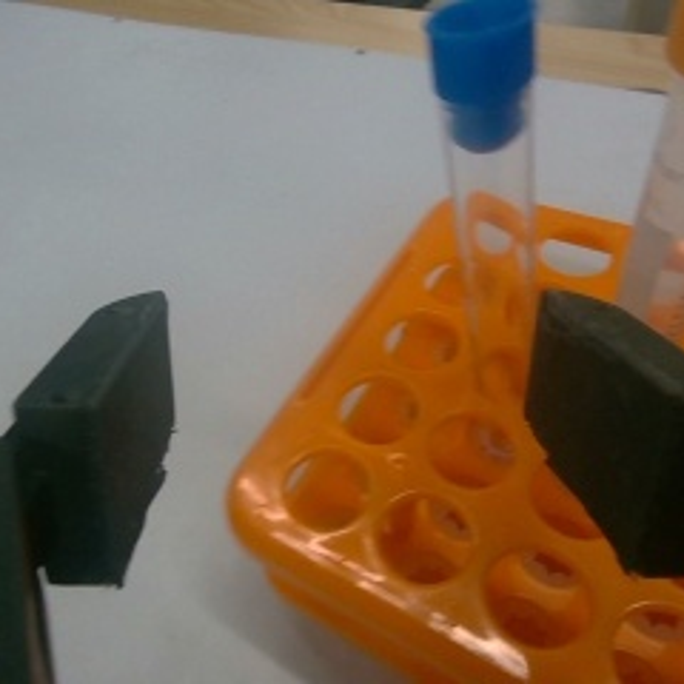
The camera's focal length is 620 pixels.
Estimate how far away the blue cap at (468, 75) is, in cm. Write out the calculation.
Real span ≈ 1.4 cm
Opposite edges: (434, 77), (530, 72)
Span in the image = √((530 - 434)² + (77 - 72)²) = 96 px
Distance from the camera = focal length · real span / span in the image = 620 · 1.4 / 96 = 9.0 cm
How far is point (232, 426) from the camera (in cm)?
20.3
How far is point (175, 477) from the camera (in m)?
0.193
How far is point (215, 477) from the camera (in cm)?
19.1
